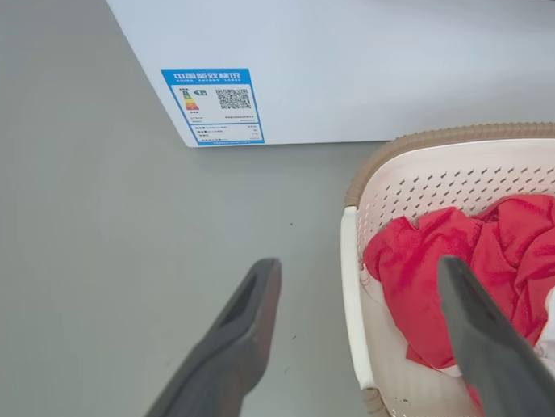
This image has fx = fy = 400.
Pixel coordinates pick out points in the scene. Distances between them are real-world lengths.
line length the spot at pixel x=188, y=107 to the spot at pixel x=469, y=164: 252 millimetres.
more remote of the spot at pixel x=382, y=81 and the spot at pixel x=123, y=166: The spot at pixel x=123, y=166.
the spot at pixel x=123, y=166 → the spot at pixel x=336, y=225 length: 241 millimetres.
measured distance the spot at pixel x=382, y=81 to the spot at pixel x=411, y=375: 261 millimetres.
